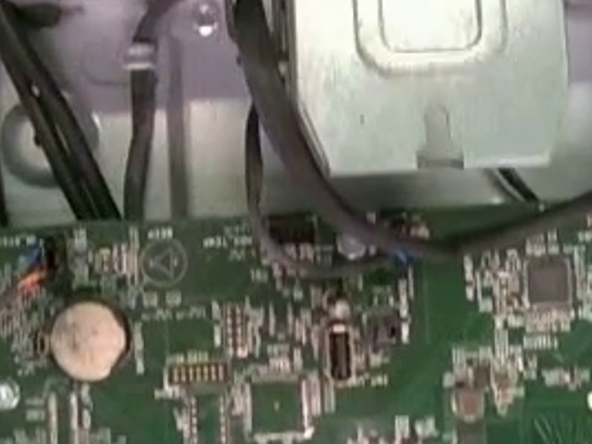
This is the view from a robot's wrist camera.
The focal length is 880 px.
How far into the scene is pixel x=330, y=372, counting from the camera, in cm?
22.3 cm
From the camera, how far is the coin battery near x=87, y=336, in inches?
9.0 in
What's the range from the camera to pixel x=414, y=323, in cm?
23.9 cm
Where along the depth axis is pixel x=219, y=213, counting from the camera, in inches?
9.8 in
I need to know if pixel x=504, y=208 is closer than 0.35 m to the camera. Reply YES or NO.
YES
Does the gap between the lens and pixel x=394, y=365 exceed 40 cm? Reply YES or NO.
NO
